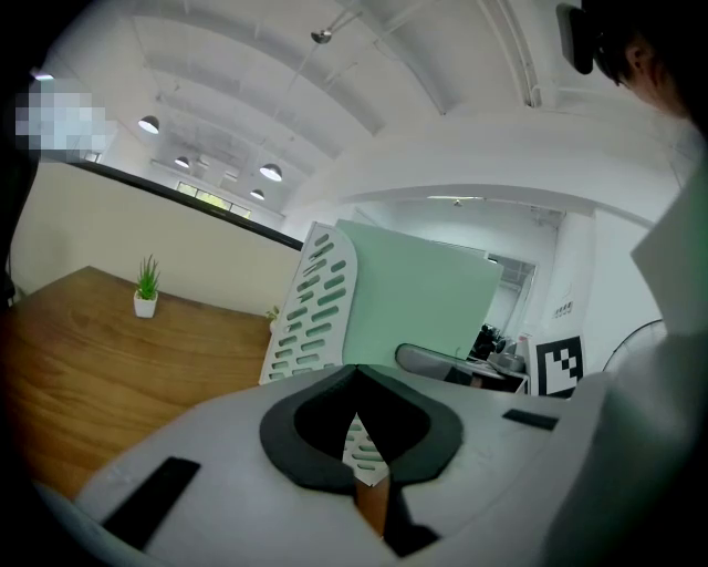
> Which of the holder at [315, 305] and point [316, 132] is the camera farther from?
Point [316, 132]
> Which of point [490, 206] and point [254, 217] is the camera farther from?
Point [254, 217]
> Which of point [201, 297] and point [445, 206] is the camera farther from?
Point [445, 206]
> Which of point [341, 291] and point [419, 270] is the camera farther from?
Point [341, 291]
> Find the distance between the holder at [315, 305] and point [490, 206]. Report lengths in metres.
3.40 meters
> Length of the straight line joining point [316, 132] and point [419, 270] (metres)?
4.13 meters
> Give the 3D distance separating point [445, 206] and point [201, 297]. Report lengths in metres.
3.63 meters
